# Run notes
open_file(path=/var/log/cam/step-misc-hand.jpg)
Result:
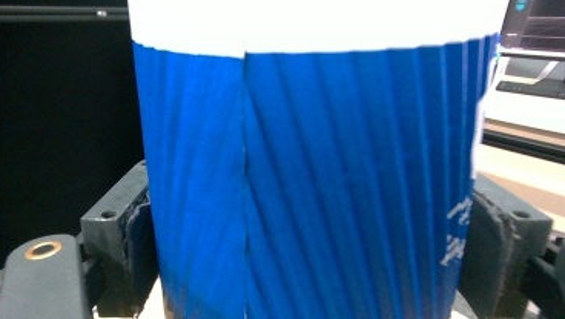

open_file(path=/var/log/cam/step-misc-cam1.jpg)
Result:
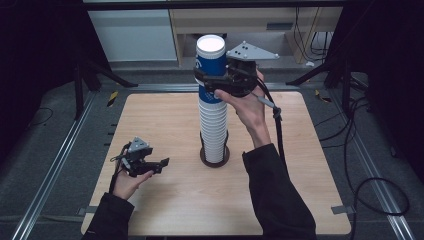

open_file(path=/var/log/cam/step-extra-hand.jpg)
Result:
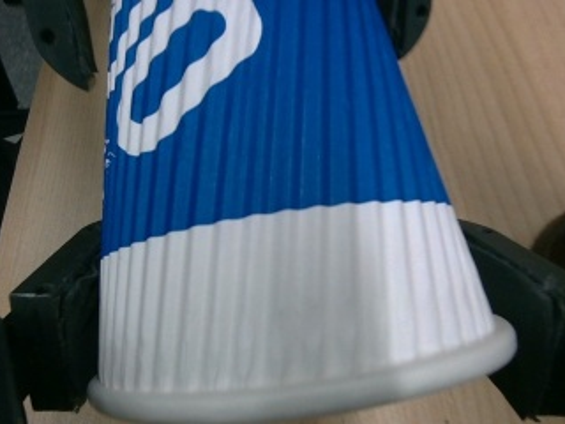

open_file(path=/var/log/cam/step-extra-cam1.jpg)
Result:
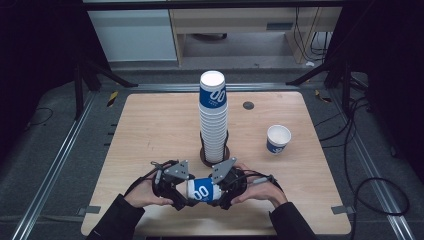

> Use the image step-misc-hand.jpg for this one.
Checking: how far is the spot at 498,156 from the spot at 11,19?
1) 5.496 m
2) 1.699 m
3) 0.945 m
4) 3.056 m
2
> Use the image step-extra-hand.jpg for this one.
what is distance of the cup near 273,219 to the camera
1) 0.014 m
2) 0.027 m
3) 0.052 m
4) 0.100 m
3
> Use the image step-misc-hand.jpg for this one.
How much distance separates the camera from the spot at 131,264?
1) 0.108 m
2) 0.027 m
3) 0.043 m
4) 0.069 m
4
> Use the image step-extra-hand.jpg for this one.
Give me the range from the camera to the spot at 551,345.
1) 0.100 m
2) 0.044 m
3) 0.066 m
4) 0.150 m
3
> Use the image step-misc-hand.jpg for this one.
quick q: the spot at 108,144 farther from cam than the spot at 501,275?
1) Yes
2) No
1
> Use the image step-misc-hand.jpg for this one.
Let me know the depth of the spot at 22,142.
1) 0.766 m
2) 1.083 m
2
